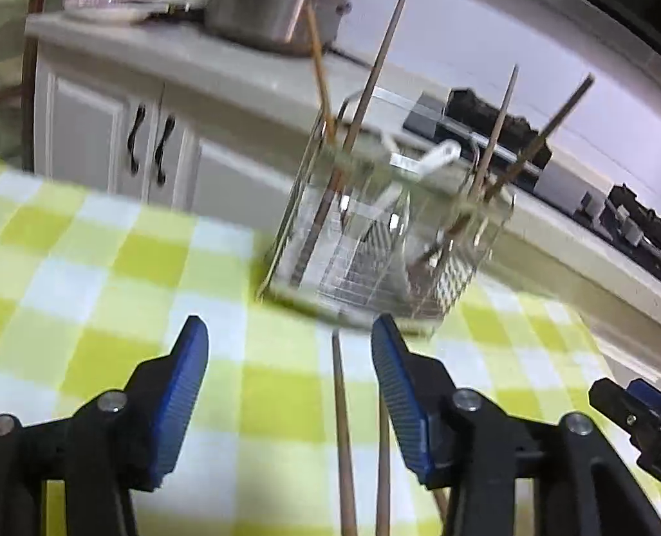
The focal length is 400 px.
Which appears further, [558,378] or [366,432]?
[558,378]

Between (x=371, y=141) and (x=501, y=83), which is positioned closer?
(x=371, y=141)

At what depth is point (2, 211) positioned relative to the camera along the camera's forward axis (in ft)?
0.879

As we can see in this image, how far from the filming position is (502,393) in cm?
33.2

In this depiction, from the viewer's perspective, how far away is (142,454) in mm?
67

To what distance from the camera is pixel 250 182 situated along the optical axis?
1.914 feet

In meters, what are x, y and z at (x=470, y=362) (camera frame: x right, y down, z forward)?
(0.132, 0.090, 0.352)

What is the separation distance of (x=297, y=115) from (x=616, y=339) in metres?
0.615

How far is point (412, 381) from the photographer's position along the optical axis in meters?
0.093

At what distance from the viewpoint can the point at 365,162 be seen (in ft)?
0.765

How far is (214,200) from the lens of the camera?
62.1 centimetres

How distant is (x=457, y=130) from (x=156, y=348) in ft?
1.936

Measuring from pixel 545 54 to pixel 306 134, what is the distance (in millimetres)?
749

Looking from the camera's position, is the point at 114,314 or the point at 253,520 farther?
the point at 114,314

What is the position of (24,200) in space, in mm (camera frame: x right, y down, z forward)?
(-288, -57, 290)

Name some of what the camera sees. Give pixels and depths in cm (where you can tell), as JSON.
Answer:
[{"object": "checked tablecloth", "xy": [33, 287], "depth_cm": 23.2}, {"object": "wire rack", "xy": [389, 223]}]

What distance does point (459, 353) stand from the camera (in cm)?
35.6

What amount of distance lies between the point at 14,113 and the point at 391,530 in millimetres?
1167
